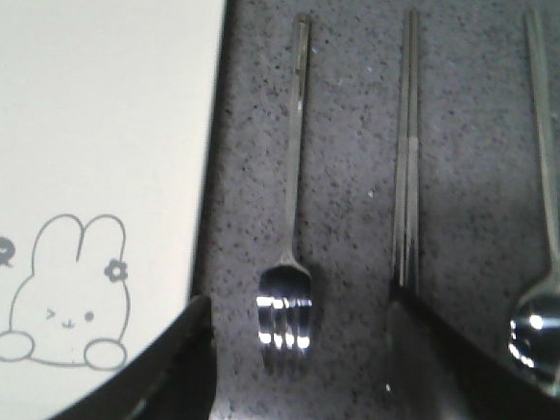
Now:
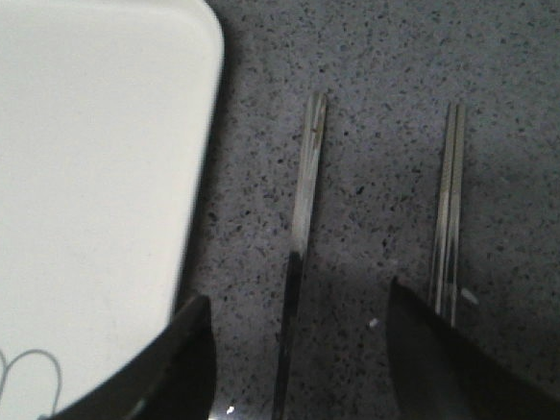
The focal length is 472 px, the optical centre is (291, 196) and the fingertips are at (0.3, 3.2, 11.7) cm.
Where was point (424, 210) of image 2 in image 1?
[390, 91]
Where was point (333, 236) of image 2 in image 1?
[322, 117]
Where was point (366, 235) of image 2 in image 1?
[348, 114]
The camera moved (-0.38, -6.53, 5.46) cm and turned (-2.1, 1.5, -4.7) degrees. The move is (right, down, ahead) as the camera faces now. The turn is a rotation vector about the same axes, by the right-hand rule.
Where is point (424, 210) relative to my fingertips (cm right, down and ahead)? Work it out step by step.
In image 1: (390, 91)
Lens distortion: small
With the camera's turn undone = (390, 91) rotated by (2.1, -1.5, 4.7) degrees = (387, 81)
Shift in y = 81 - 210 = -129 px
Pixels from centre = 81 - 196 = -115 px
Depth = (focal length * move down - pixels from centre * move ahead) / shift = (472 * (-6.53) - (-115) * 5.46) / (-129) = (-3082.16 - (-627.9)) / (-129) = -2454.26 / (-129) = 19.0 cm
Right of the camera = (x - centre x) * depth / focal length = (424 - 291) * 19.0 / 472 = 5.4 cm
Down from the camera = (y - centre y) * depth / focal length = (210 - 196) * 19.0 / 472 = 0.6 cm
Offset = (right, down, depth) - fingertips = (5.4, 0.6, 19.0) - (0.3, 3.2, 11.7) = (5.1, -2.6, 7.3) cm
Is that point where the fingertips would close? no
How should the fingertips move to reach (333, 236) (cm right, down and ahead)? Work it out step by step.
In image 1: (322, 117)
Lens distortion: small
With the camera's turn undone = (322, 117) rotated by (2.1, -1.5, 4.7) degrees = (317, 102)
Shift in y = 102 - 236 = -134 px
Pixels from centre = 102 - 196 = -94 px
Depth = (focal length * move down - pixels from centre * move ahead) / shift = (472 * (-6.53) - (-94) * 5.46) / (-134) = (-3082.16 - (-513.24)) / (-134) = -2568.92 / (-134) = 19.2 cm
Right of the camera = (x - centre x) * depth / focal length = (333 - 291) * 19.2 / 472 = 1.7 cm
Down from the camera = (y - centre y) * depth / focal length = (236 - 196) * 19.2 / 472 = 1.6 cm
Offset = (right, down, depth) - fingertips = (1.7, 1.6, 19.2) - (0.3, 3.2, 11.7) = (1.4, -1.6, 7.5) cm
Is that point where the fingertips would close? no
